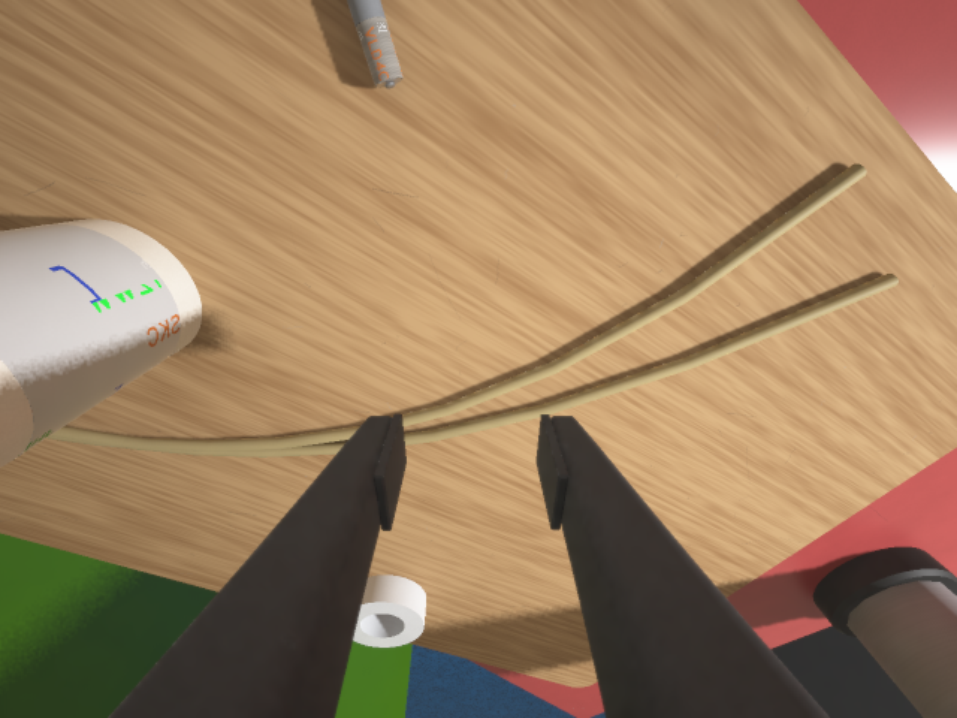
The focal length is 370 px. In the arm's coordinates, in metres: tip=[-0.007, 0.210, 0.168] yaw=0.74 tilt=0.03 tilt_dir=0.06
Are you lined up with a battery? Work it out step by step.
Battery: pixel (376, 42)
Spot straight below the gripper: (467, 328)
Error right in the image ≈ -0.030 m
Error up in the image ≈ 0.107 m
Image right, in the arm's axes = (cos(yaw), sin(yaw)) = (cos(0.74), sin(0.74)) = (0.738, 0.674)
Image up, in the arm's axes = (-sin(yaw), cos(yaw)) = (-0.674, 0.738)
Move = error right · image right + error up · image up = -0.030 · (0.738, 0.674) + 0.107 · (-0.674, 0.738) = (-0.094, 0.059) m
Target = tip + move = (-0.007, 0.210) + (-0.094, 0.059) = (-0.101, 0.269) m
Length of the move = √((-0.094)² + 0.059²) = 0.111 m
Lined up (within 0.02 m)? 0.111 ≥ 0.02, so no
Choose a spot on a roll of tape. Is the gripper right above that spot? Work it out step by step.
Roll of tape: pixel (392, 602)
Spot straight below the gripper: (467, 328)
Error right in the image ≈ -0.053 m
Error up in the image ≈ -0.196 m
Image right, in the arm's axes = (cos(yaw), sin(yaw)) = (cos(0.74), sin(0.74)) = (0.738, 0.674)
Image up, in the arm's axes = (-sin(yaw), cos(yaw)) = (-0.674, 0.738)
Move = error right · image right + error up · image up = -0.053 · (0.738, 0.674) + (-0.196) · (-0.674, 0.738) = (0.093, -0.180) m
Target = tip + move = (-0.007, 0.210) + (0.093, -0.180) = (0.086, 0.030) m
Length of the move = √(0.093² + (-0.180)²) = 0.203 m
Lined up (within 0.02 m)? 0.203 ≥ 0.02, so no
